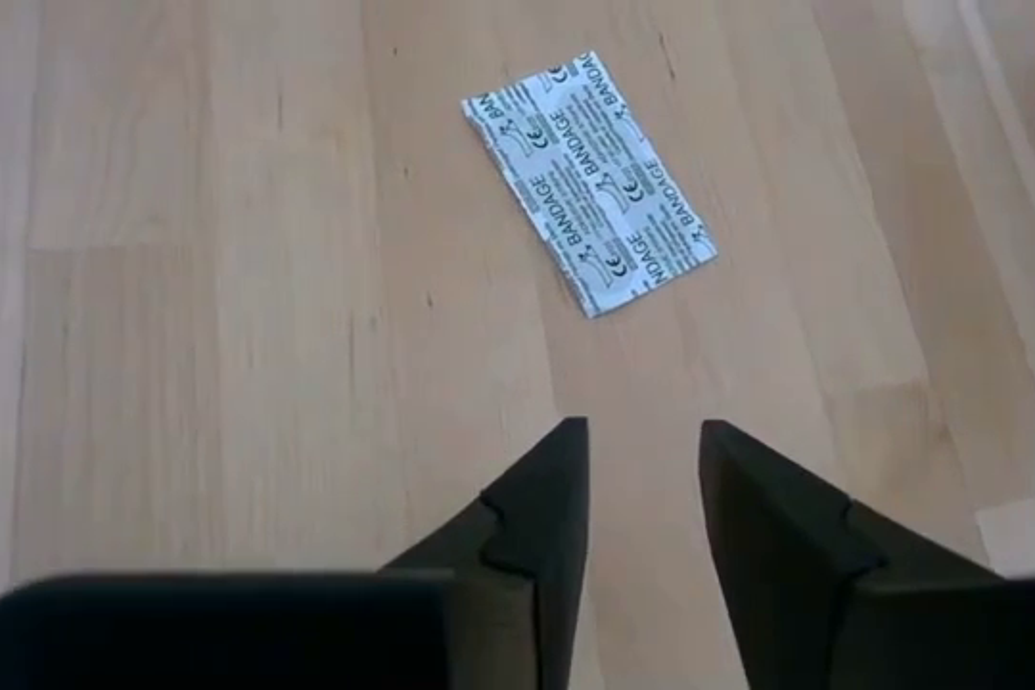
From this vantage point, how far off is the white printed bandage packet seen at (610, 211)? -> Around 22 centimeters.
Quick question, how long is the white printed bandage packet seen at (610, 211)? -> Around 9 centimeters.
